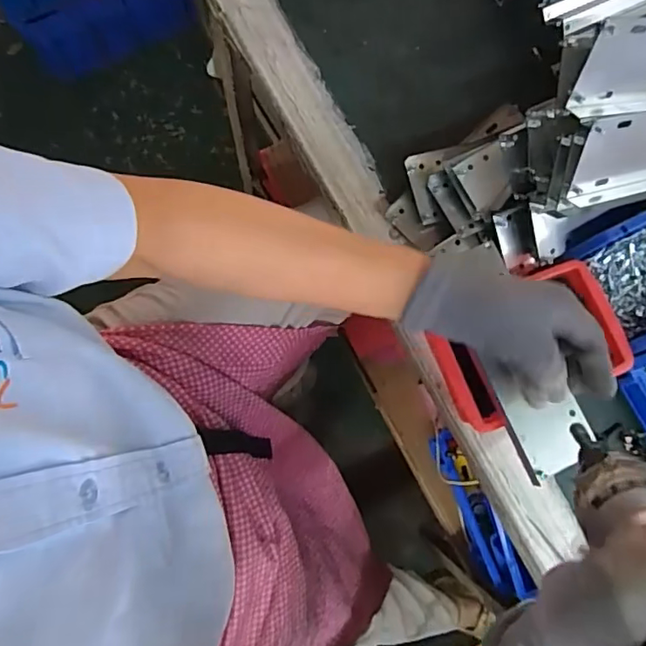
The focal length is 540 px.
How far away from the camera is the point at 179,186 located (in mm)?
358

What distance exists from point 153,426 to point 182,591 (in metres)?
0.098

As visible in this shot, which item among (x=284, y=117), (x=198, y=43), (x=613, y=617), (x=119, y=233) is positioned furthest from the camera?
(x=198, y=43)

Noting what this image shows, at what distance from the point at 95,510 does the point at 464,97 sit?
0.471m

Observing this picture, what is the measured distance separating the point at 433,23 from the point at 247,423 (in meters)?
0.493

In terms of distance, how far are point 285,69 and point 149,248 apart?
270 millimetres

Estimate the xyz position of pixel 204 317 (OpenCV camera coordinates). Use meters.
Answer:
(-0.127, -0.008, 0.593)

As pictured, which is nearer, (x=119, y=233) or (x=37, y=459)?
(x=37, y=459)

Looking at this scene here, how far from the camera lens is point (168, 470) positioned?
1.204 feet

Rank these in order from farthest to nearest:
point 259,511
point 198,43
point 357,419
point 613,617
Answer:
point 198,43 > point 357,419 > point 259,511 > point 613,617

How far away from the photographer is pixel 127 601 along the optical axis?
0.294 metres

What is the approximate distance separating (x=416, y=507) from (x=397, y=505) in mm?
43

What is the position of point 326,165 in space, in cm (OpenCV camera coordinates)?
(0.4, -15.2, 50.3)

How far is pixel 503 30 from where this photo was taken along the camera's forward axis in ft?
1.735

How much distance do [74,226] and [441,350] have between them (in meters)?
0.278

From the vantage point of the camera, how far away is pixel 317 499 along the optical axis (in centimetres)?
80.4

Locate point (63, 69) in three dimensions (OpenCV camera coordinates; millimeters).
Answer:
(-636, -625, 1297)

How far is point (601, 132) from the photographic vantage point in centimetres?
35.6

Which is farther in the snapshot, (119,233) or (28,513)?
(119,233)

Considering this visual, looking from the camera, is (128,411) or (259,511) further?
(259,511)

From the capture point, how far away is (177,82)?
1372 millimetres

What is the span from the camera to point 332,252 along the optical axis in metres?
0.347

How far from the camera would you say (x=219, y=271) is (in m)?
0.360
